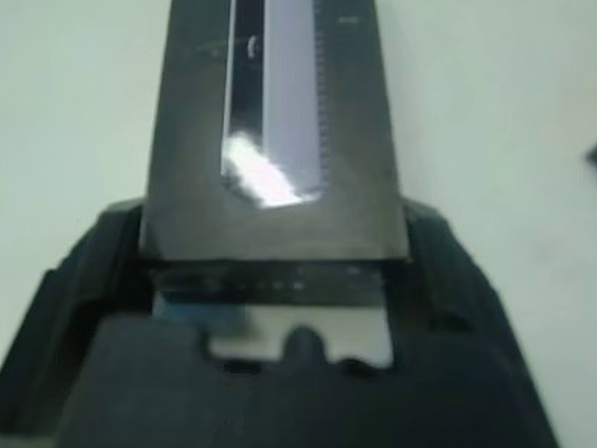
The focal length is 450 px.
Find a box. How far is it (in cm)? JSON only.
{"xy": [271, 174], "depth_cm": 9.2}
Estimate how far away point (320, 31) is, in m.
0.105
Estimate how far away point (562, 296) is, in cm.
11.2
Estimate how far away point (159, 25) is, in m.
0.143
